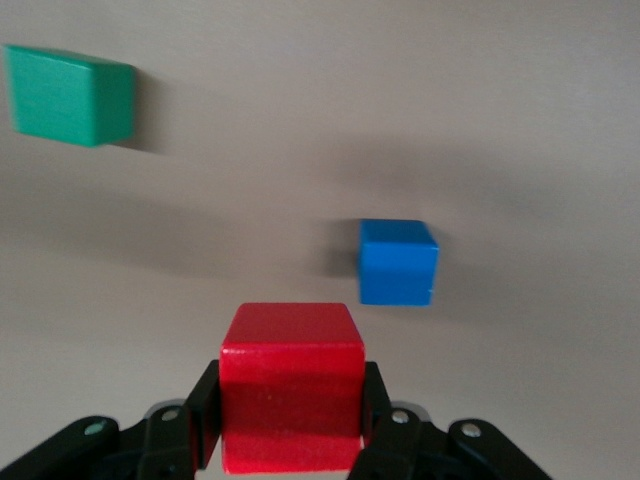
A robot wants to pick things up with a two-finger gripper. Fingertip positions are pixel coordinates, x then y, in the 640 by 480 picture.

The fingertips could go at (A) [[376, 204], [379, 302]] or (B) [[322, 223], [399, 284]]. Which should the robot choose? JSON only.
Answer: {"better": "A", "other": "finger_hits_object"}

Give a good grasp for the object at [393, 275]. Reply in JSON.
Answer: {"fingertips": [[341, 262], [441, 255]]}

